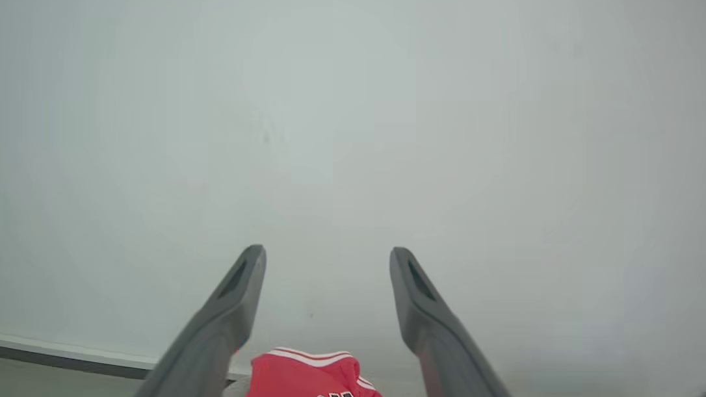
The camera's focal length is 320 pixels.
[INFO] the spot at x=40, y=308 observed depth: 565 mm
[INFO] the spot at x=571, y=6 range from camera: 446 mm
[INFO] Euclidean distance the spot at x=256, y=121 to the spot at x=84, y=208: 340 mm
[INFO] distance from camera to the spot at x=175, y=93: 464 mm
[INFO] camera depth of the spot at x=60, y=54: 439 mm
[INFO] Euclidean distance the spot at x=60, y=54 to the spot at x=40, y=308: 494 mm
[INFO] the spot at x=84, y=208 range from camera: 509 mm
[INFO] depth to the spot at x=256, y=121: 481 mm
